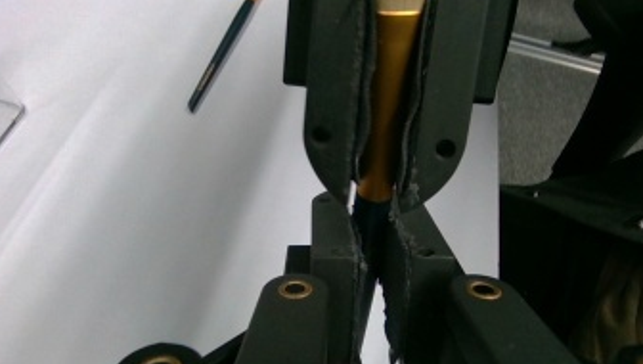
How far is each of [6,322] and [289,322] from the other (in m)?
0.20

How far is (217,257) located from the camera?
0.22 metres

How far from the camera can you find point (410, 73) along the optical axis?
0.08 m

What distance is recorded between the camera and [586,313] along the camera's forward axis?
305mm

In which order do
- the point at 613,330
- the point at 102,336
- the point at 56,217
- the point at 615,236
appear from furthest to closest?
the point at 615,236 > the point at 613,330 > the point at 56,217 > the point at 102,336

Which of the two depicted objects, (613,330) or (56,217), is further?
(613,330)

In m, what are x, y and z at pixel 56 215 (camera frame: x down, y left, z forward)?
(0.018, 0.140, 0.219)

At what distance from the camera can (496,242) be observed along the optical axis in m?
0.24

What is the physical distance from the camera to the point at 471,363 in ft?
0.20

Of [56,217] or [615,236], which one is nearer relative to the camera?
[56,217]

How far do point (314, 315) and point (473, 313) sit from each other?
0.03 meters

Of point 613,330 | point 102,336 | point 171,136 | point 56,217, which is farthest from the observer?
point 613,330

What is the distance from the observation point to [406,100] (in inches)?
3.25

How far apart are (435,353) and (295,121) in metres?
0.20

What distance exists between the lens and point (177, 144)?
0.815 feet

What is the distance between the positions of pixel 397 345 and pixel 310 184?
0.17 m

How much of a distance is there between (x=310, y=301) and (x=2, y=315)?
198 mm

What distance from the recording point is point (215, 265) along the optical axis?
214 millimetres

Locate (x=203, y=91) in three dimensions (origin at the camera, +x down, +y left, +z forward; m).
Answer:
(-0.058, 0.075, 0.269)

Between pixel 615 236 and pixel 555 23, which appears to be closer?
pixel 615 236

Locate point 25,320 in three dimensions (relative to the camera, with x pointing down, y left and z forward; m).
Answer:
(0.065, 0.138, 0.192)

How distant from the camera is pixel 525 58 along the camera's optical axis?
1268 millimetres

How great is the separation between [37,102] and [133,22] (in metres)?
0.09
